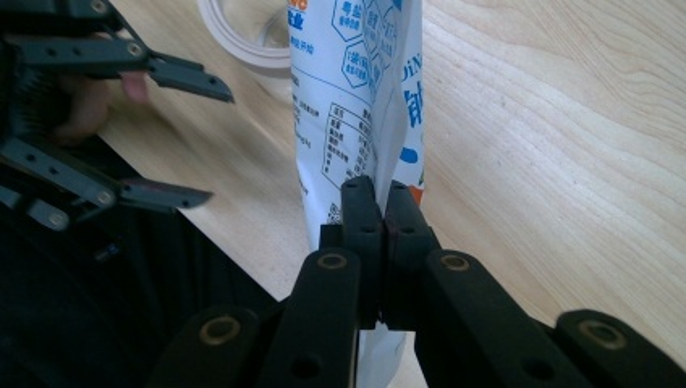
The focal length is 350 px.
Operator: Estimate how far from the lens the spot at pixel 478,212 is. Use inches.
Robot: 9.9
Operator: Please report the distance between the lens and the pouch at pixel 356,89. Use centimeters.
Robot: 13.0
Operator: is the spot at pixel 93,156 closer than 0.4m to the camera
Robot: Yes.
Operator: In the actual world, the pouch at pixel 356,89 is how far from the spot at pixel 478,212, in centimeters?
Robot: 16.0
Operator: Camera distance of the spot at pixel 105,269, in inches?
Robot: 11.3
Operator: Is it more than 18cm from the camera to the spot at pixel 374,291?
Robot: No.
